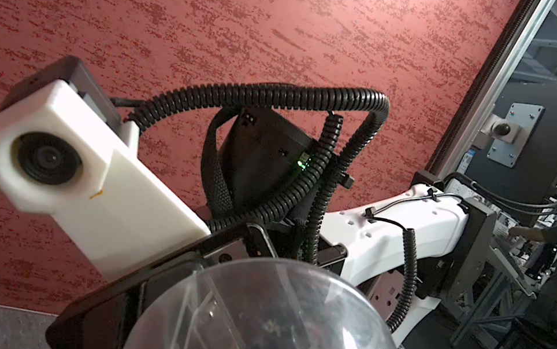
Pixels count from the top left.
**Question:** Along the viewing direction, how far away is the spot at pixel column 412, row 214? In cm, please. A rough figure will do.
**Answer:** 37

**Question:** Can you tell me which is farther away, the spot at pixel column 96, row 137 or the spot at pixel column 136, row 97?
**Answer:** spot at pixel column 136, row 97

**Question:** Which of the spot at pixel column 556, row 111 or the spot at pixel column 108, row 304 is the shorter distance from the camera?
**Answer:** spot at pixel column 108, row 304

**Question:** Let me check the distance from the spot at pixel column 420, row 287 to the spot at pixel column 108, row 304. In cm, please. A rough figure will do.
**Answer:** 36

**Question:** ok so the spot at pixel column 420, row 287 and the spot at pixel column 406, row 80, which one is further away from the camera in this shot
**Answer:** spot at pixel column 406, row 80

